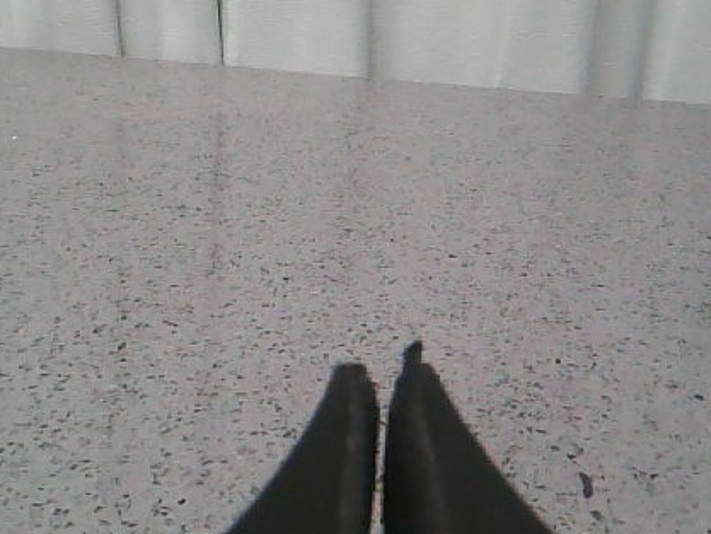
Estimate depth: the spot at pixel (466, 94). Give it in inches.
Answer:
22.5in
Please tell me the depth of the spot at pixel (379, 2) as seen from the camera. Give it in inches.
Answer:
23.9in
For this image, determine the depth of the spot at pixel (17, 369). Give it in inches.
Answer:
10.9in
Which lies at a shorter distance from the camera: the spot at pixel (512, 470) or the spot at pixel (311, 493)?
Answer:
the spot at pixel (311, 493)
